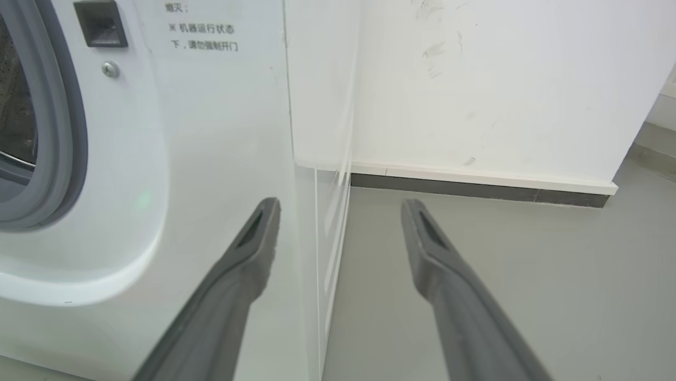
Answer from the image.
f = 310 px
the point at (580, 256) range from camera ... 26.1 in.
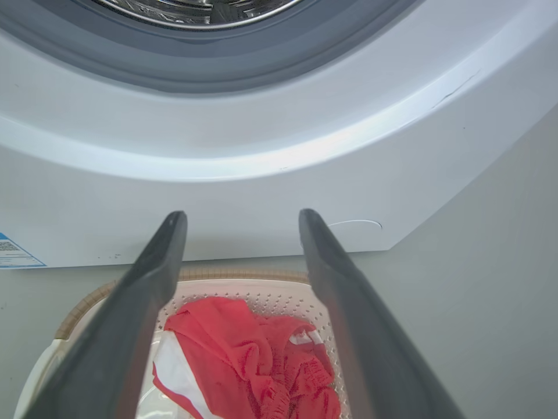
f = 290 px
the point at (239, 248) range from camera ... 16.0 in.
